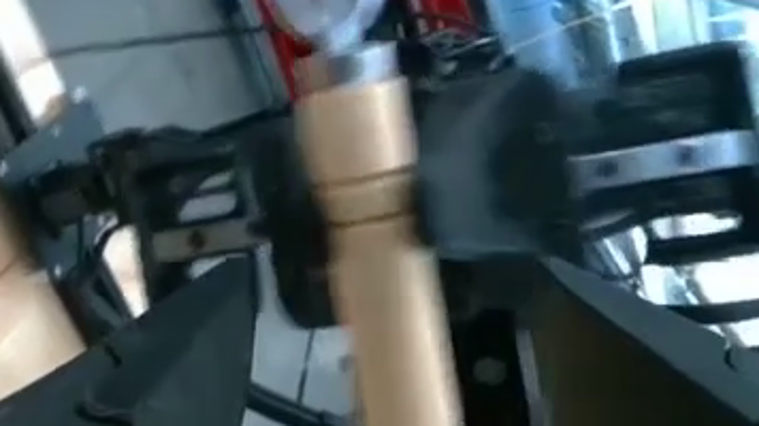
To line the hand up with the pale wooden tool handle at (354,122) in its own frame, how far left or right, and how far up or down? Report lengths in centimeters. 0.6 left, 2.2 up
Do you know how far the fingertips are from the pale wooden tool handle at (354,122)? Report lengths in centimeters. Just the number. 3.2
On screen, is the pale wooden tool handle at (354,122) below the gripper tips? no
